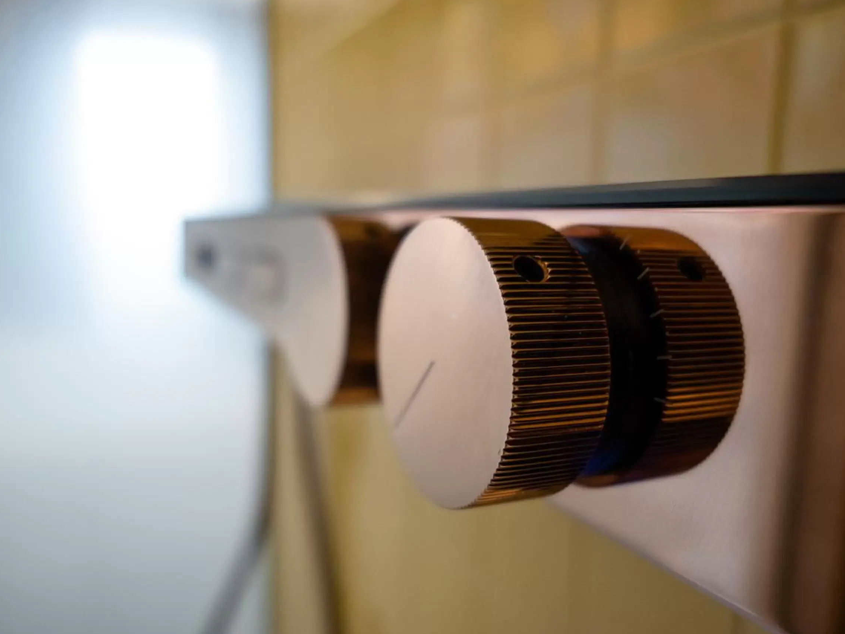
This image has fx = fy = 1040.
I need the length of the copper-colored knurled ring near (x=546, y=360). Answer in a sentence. Based on the photo, the length of the copper-colored knurled ring near (x=546, y=360) is estimated at 4.7 cm.
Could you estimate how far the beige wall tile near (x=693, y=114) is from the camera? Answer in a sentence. In camera coordinates, the beige wall tile near (x=693, y=114) has a depth of 26.9 cm.
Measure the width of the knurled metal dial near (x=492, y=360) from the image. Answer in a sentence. The estimated width of the knurled metal dial near (x=492, y=360) is 5.1 cm.
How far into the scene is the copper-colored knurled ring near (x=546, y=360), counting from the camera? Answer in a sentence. Measured from the camera, the copper-colored knurled ring near (x=546, y=360) is 18.0 cm away.
